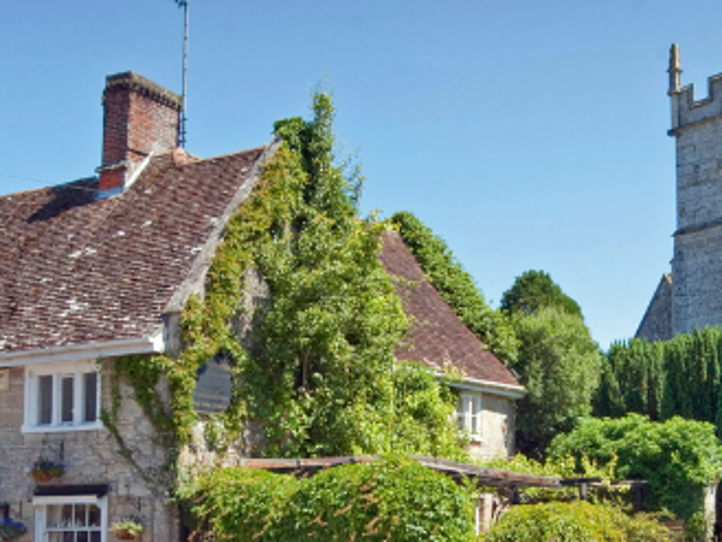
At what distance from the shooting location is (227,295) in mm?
19449

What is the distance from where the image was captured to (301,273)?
20189 millimetres

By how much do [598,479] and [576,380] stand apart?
27.0ft

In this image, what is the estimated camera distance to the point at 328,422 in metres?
20.1

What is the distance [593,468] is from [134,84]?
1215 cm

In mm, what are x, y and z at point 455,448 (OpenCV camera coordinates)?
(1761, 3318, 21812)

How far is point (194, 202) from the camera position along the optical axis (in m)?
21.8

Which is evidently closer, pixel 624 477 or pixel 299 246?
pixel 299 246

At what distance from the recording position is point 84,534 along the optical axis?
63.3ft

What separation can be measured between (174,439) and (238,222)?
3.88 metres

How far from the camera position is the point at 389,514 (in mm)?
14762

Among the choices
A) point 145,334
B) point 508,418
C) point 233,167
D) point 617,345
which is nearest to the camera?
point 145,334

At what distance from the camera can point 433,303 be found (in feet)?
90.1

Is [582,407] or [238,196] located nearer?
[238,196]

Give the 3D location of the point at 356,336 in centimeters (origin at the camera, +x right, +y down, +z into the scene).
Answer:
(-6, 114, 2052)

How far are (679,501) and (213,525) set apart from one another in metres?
11.7

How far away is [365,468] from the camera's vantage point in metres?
15.5

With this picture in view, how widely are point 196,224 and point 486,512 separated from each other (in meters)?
7.20

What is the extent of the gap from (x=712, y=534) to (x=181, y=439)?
1324 centimetres

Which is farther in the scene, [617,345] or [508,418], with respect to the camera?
[617,345]

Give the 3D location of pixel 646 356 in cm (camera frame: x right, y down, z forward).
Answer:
(786, 235, 3177)

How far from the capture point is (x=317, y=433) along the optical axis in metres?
20.1

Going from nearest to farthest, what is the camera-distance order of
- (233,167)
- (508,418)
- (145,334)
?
1. (145,334)
2. (233,167)
3. (508,418)
